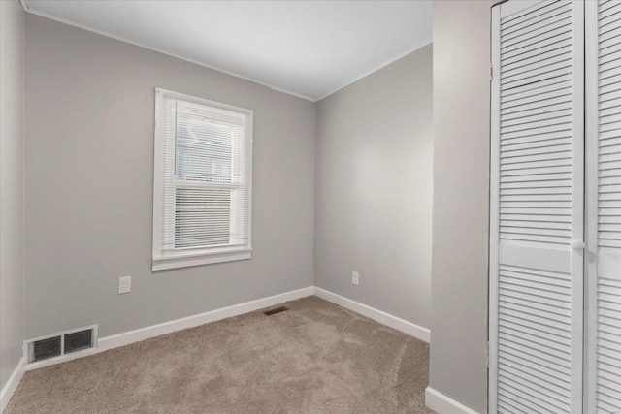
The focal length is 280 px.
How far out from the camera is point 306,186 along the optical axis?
3404mm

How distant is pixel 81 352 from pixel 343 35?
10.2 ft

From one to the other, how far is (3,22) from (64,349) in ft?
6.80

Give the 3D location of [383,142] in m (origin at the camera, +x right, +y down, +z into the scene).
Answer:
(0.70, -0.62, 2.67)

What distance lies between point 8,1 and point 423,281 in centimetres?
330

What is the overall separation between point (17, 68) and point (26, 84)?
159 mm

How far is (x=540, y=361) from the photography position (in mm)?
1176

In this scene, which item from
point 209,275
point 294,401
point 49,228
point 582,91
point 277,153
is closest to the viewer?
point 582,91

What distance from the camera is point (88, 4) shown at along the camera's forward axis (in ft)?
6.11

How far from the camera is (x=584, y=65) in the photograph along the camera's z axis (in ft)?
3.53

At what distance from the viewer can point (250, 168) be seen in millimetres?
2912

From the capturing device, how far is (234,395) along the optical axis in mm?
1655

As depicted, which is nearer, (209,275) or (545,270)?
(545,270)

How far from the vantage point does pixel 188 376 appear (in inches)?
71.8

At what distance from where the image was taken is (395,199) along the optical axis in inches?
101

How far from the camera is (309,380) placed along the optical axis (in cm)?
179

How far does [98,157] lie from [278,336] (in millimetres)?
2025

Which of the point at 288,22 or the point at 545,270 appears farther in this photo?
the point at 288,22

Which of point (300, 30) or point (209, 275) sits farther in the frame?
point (209, 275)

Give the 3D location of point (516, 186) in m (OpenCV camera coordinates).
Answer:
(0.92, -0.09, 1.25)

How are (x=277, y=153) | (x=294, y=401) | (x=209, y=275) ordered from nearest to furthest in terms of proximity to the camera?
(x=294, y=401) < (x=209, y=275) < (x=277, y=153)

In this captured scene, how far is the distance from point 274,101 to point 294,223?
55.5 inches

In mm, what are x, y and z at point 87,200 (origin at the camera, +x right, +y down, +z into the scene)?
(-1676, -51, 2098)
